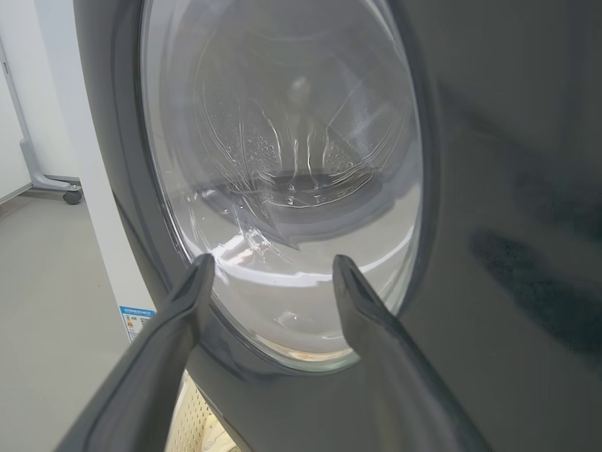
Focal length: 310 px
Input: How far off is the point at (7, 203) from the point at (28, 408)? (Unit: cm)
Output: Approximately 87 centimetres.
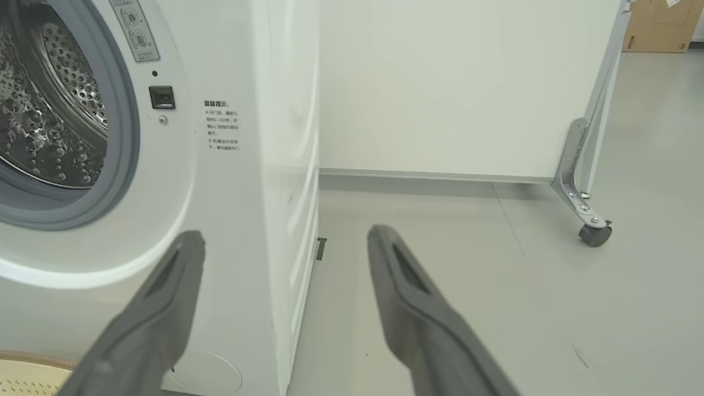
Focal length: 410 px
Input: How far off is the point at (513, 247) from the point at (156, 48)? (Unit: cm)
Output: Approximately 83 centimetres.
